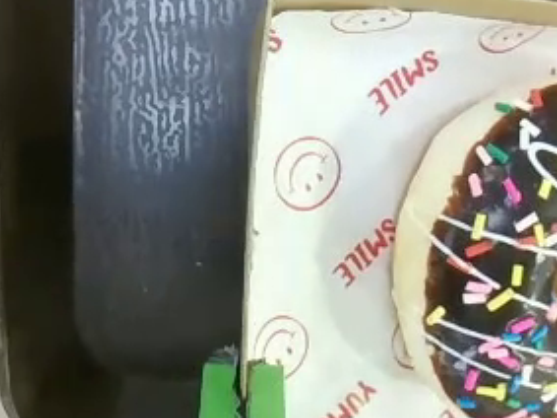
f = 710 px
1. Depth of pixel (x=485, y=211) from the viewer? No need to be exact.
184 millimetres
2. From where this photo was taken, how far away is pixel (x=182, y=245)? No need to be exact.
262 millimetres
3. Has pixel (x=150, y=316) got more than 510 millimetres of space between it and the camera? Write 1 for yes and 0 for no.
0
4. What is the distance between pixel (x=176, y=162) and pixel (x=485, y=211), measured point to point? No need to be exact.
120 millimetres
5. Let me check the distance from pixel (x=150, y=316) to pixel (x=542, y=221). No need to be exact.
147 millimetres
